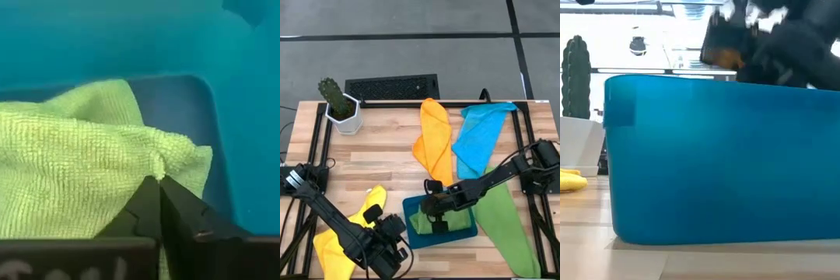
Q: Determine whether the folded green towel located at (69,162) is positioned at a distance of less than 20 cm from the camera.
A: Yes.
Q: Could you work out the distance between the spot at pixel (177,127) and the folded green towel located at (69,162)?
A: 6.9 cm.
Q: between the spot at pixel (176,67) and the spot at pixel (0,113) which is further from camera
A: The spot at pixel (176,67).
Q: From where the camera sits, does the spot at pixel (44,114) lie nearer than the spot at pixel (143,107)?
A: Yes.
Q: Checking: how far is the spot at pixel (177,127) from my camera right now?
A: 14.8 cm.
